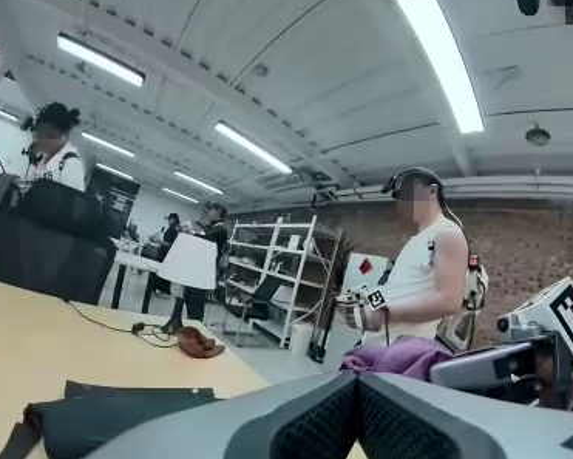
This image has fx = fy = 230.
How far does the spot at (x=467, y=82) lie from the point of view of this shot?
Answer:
1.12 meters.
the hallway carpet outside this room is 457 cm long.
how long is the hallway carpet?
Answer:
the hallway carpet is 457 cm long.
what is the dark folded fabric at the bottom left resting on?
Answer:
the dark folded fabric is on the pale yellow table.
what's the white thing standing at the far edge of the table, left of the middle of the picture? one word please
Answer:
lamp
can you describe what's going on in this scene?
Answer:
it's a big workspace with long ceiling lights, a brick wall and some white shelving. several people are around, including one on the right in a sleeveless white top with gear on their head and hands. a pale table with a lamp and some dark fabric sits in front, and part of a gripper shows at the bottom.
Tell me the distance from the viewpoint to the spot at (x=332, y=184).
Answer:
3.99 meters.
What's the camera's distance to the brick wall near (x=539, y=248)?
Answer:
1.52 meters.
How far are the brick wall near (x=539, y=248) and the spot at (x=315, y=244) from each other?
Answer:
3.08 meters.
